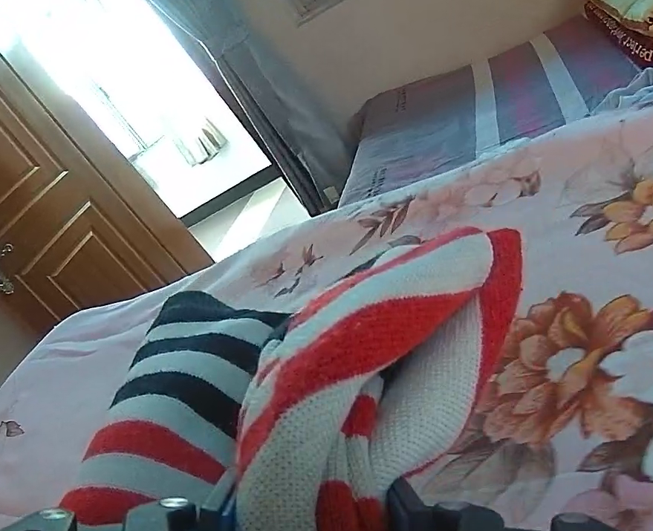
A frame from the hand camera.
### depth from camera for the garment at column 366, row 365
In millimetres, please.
112

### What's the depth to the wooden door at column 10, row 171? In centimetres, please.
190.8

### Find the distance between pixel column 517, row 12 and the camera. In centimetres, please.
152.7

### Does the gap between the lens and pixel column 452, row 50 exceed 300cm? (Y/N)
N

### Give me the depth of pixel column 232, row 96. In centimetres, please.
190.7

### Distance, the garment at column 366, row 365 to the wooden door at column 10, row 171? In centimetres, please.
222.5

